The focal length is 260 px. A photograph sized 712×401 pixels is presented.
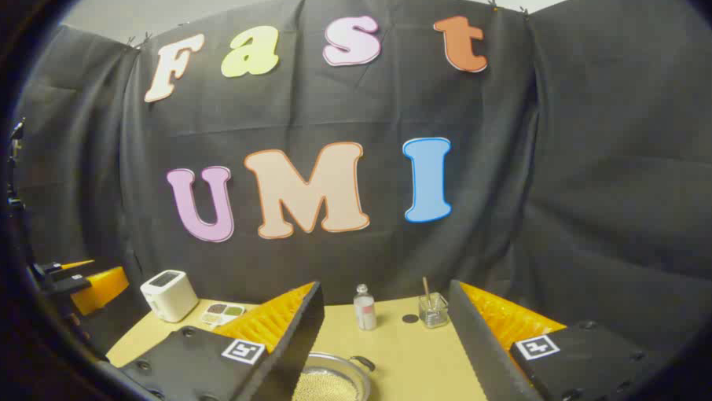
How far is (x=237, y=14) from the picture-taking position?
2.011 ft

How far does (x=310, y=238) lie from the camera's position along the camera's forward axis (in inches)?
31.77

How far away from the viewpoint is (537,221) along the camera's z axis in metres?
0.74

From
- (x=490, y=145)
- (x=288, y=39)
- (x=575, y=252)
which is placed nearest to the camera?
(x=575, y=252)

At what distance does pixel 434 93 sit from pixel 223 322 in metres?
1.15

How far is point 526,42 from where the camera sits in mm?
659

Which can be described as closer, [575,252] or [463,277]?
[575,252]

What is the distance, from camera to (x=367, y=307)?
2.206 ft

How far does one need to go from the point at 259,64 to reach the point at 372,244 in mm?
787

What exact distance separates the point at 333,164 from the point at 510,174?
640mm

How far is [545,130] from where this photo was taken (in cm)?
69.4

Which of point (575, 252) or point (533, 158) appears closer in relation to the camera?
point (575, 252)

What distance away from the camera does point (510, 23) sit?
2.103ft

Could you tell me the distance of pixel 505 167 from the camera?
0.78m

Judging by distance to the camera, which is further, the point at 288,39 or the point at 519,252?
the point at 519,252

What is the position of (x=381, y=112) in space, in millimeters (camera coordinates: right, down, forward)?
(76, -312, 736)

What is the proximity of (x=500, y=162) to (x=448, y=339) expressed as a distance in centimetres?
68.3

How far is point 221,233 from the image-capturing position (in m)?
0.76

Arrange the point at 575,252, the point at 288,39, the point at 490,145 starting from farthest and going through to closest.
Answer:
the point at 490,145, the point at 288,39, the point at 575,252

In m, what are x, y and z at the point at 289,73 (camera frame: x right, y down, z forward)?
(-0.226, -0.452, 0.692)

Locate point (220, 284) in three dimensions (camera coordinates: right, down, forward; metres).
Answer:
(-0.516, 0.363, 0.802)

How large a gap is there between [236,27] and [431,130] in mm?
848

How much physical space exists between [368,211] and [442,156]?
318mm
